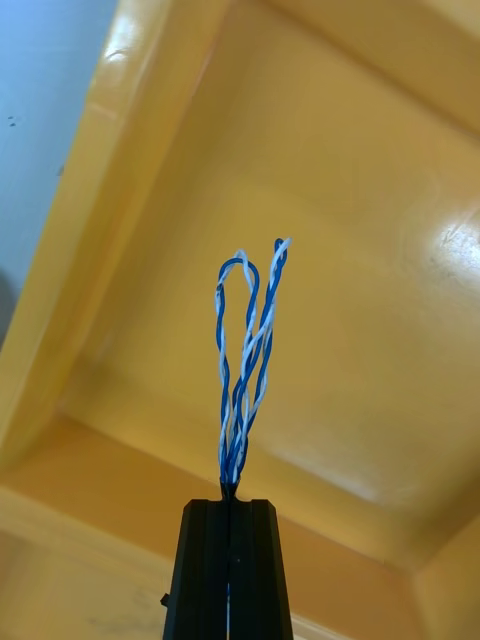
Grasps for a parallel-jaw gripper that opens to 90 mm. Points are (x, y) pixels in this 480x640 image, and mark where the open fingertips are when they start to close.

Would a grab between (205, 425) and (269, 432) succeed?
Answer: Yes

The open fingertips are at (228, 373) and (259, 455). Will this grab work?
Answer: Yes

